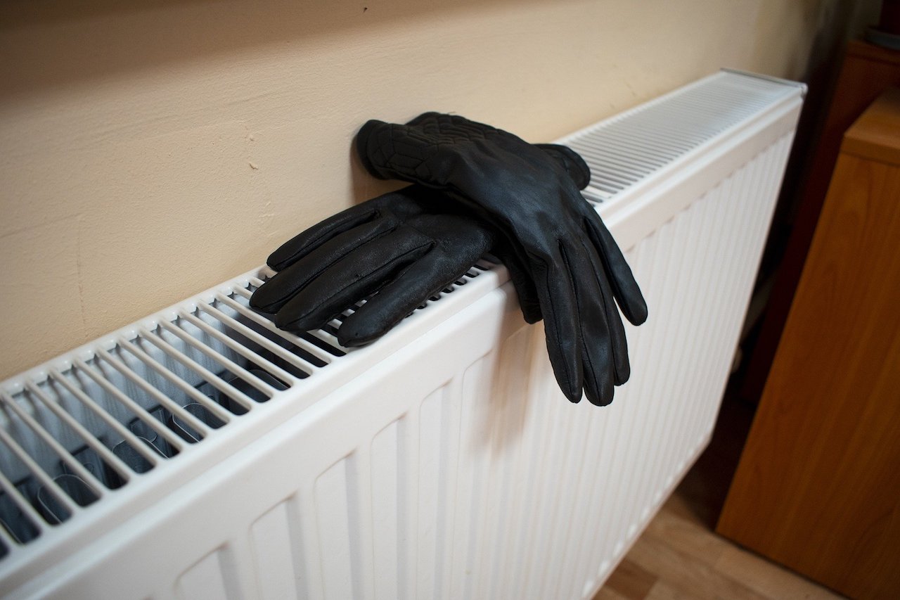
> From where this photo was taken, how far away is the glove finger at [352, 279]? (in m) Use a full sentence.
The camera sees the glove finger at [352, 279] at a depth of 0.647 metres.
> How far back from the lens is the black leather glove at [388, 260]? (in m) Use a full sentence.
Measured from the camera, the black leather glove at [388, 260] is 0.661 metres away.
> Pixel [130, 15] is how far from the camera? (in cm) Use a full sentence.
Pixel [130, 15] has a depth from the camera of 61.2 centimetres.
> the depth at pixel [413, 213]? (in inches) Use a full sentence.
The camera is separated from pixel [413, 213] by 28.4 inches.
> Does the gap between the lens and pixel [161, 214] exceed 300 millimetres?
Yes.
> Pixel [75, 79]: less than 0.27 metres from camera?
No.
